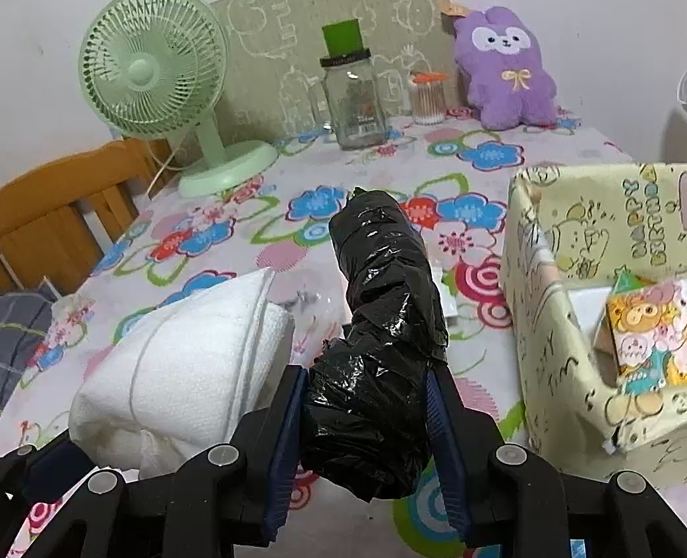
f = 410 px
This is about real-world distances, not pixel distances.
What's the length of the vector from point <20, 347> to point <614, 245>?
About 105.3 cm, straight-line.
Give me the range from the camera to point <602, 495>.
I'd say 6.3 cm.
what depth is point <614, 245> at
20.8 cm from the camera.
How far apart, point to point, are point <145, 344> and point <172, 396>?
Approximately 2.0 cm.
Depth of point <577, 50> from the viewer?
The depth is 54.9 cm.
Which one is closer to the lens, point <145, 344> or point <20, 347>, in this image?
Point <145, 344> is nearer the lens.
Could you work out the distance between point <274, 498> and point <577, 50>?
Estimated: 78.3 cm.
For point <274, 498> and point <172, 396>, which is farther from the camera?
I'd go with point <172, 396>.
